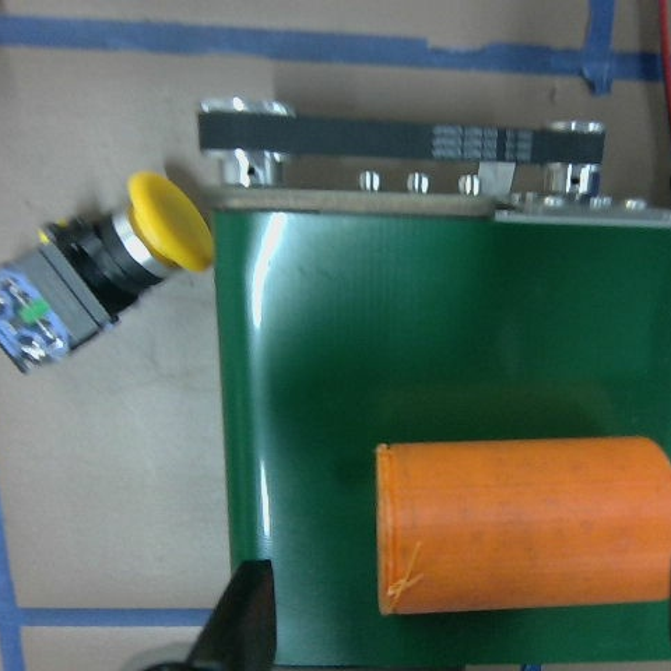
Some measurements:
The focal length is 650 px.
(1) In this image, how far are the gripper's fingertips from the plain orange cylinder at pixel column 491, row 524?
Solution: Roughly 1.3 centimetres
